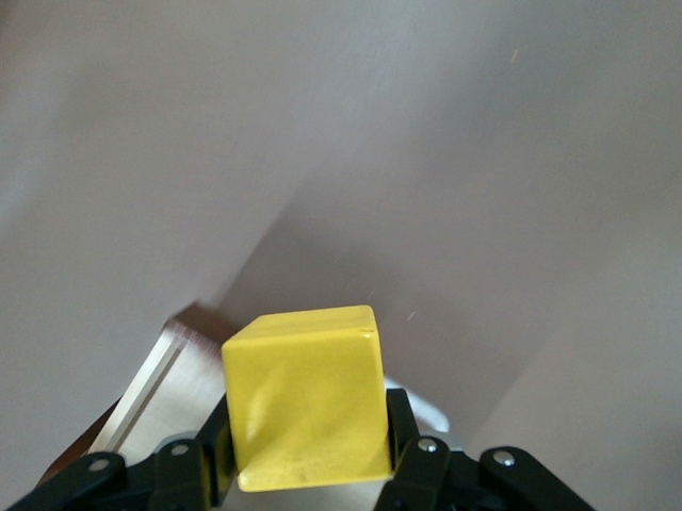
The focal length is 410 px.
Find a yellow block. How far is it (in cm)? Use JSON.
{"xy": [304, 375], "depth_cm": 12.7}
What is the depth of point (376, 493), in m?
0.386
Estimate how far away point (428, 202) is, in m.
0.466
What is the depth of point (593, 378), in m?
0.499
